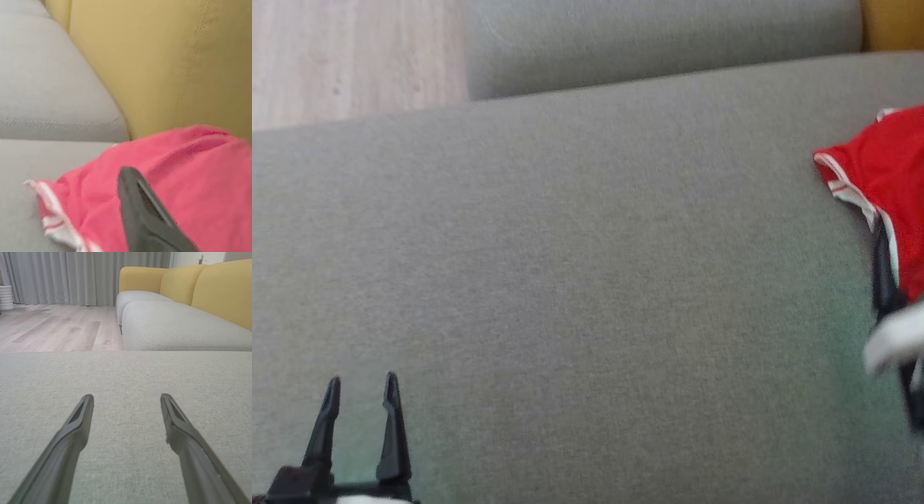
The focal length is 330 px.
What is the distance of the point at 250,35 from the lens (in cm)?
53.9

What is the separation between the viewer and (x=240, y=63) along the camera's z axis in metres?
0.555

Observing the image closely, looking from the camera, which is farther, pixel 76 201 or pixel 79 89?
pixel 79 89

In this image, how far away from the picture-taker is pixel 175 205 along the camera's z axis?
0.780 ft

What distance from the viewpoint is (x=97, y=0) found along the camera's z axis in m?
1.053

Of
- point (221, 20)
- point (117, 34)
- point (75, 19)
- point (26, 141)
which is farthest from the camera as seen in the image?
point (75, 19)

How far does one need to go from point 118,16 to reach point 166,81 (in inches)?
12.55

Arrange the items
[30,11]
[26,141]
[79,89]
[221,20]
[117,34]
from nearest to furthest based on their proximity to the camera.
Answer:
[26,141]
[221,20]
[79,89]
[117,34]
[30,11]

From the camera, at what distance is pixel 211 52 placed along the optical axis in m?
0.544

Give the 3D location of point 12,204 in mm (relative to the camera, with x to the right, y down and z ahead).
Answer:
(-98, 69, 275)

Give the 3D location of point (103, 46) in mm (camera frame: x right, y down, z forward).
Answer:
(-63, -218, 943)

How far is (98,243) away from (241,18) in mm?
426

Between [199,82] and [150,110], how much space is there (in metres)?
0.101

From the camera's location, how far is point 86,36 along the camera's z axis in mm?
1162

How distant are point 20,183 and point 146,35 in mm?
439

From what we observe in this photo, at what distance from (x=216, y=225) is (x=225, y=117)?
15.10 inches

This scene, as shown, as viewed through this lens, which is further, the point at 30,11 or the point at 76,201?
the point at 30,11

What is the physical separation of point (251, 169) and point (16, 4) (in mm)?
1691

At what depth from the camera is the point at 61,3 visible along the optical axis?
171.4 cm

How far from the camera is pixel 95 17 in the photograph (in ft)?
3.511

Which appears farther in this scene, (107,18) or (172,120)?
(107,18)

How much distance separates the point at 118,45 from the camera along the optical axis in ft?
2.667

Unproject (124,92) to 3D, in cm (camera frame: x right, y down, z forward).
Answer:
(-0.5, -7.0, 74.0)
